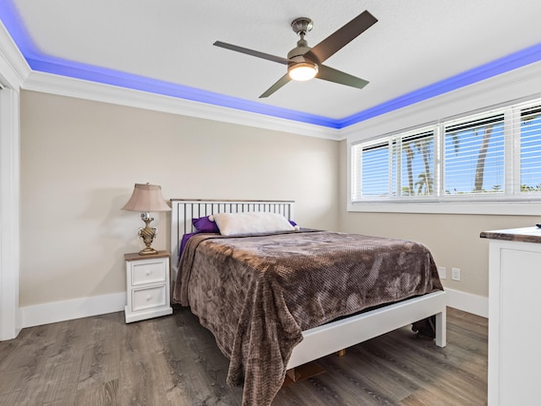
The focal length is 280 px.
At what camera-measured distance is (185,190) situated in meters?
3.32

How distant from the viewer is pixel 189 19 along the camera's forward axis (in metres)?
2.03

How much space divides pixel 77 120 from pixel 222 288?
7.57 feet

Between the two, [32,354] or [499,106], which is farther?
[499,106]

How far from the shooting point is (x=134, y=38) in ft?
7.46

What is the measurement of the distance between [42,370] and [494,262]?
2682 mm

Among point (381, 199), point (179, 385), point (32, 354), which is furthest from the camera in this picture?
point (381, 199)

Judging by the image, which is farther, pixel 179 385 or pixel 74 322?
pixel 74 322

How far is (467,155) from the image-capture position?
286cm

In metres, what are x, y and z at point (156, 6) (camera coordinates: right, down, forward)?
(-0.75, -1.30, 1.91)

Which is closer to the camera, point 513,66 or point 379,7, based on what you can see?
point 379,7

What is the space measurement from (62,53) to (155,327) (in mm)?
2512

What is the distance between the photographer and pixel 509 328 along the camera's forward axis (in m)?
1.13

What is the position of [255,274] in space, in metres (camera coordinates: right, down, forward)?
(-0.08, 0.38, 1.52)

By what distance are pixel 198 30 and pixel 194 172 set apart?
5.18ft

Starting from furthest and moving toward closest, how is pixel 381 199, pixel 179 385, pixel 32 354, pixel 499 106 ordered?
1. pixel 381 199
2. pixel 499 106
3. pixel 32 354
4. pixel 179 385

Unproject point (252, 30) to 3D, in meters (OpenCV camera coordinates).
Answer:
(-0.13, -1.28, 2.12)

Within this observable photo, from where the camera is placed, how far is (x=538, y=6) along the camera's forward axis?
1.75 meters

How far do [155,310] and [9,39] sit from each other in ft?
7.92

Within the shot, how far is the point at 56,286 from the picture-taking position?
2760 mm

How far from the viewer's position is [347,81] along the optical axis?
223cm

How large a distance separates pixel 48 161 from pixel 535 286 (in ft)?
11.7

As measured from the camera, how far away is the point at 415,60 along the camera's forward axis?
2.49 metres
